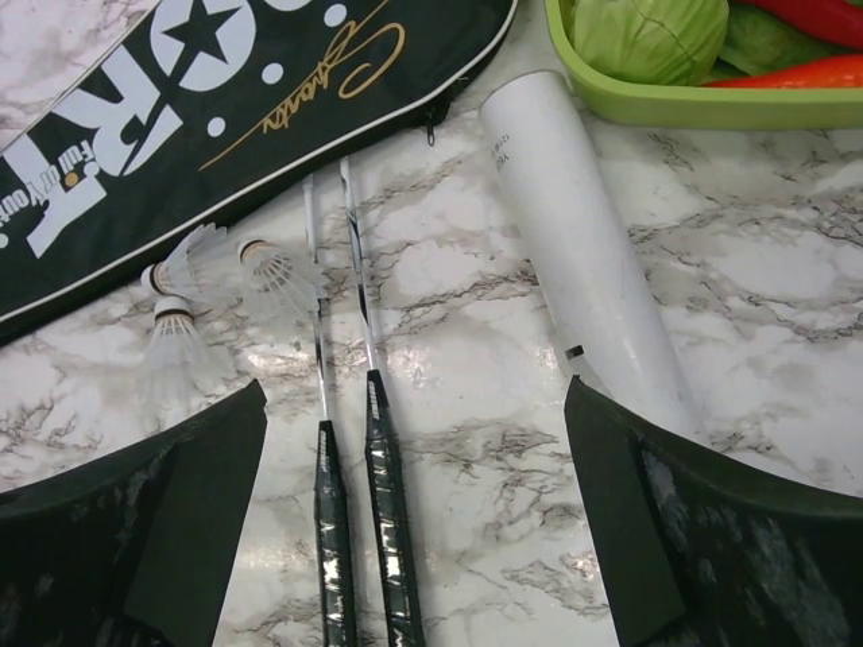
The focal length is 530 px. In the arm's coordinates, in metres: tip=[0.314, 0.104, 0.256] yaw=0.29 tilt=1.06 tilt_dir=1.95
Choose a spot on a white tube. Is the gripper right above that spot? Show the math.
White tube: pixel (603, 310)
Where the gripper would land: (480, 411)
Gap right in the picture: about 0.081 m
Gap up in the picture: about 0.059 m
Picture right, in the arm's axes = (cos(yaw), sin(yaw)) = (cos(0.29), sin(0.29)) = (0.958, 0.286)
Picture up, in the arm's axes = (-sin(yaw), cos(yaw)) = (-0.286, 0.958)
Move = gap right * picture right + gap up * picture up = 0.081 * (0.958, 0.286) + 0.059 * (-0.286, 0.958) = (0.061, 0.080) m
Goal = tip + move = (0.314, 0.104) + (0.061, 0.080) = (0.375, 0.184) m
Distance to move = sqrt(0.061^2 + 0.080^2) = 0.101 m
Lined up (within 0.02 m)? 0.101 >= 0.02, so no
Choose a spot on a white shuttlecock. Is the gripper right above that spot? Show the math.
White shuttlecock: pixel (196, 270)
Where the gripper would land: (480, 411)
Gap right in the picture: about -0.227 m
Gap up in the picture: about 0.115 m
Picture right, in the arm's axes = (cos(yaw), sin(yaw)) = (cos(0.29), sin(0.29)) = (0.958, 0.286)
Picture up, in the arm's axes = (-sin(yaw), cos(yaw)) = (-0.286, 0.958)
Move = gap right * picture right + gap up * picture up = -0.227 * (0.958, 0.286) + 0.115 * (-0.286, 0.958) = (-0.250, 0.045) m
Goal = tip + move = (0.314, 0.104) + (-0.250, 0.045) = (0.064, 0.149) m
Distance to move = sqrt((-0.250)^2 + 0.045^2) = 0.254 m
Lined up (within 0.02 m)? 0.254 >= 0.02, so no
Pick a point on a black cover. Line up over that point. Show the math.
Black cover: pixel (223, 100)
Where the gripper would land: (480, 411)
Gap right in the picture: about -0.200 m
Gap up in the picture: about 0.250 m
Picture right, in the arm's axes = (cos(yaw), sin(yaw)) = (cos(0.29), sin(0.29)) = (0.958, 0.286)
Picture up, in the arm's axes = (-sin(yaw), cos(yaw)) = (-0.286, 0.958)
Move = gap right * picture right + gap up * picture up = -0.200 * (0.958, 0.286) + 0.250 * (-0.286, 0.958) = (-0.263, 0.182) m
Goal = tip + move = (0.314, 0.104) + (-0.263, 0.182) = (0.051, 0.286) m
Distance to move = sqrt((-0.263)^2 + 0.182^2) = 0.320 m
Lined up before moving (within 0.02 m)? 0.320 >= 0.02, so no
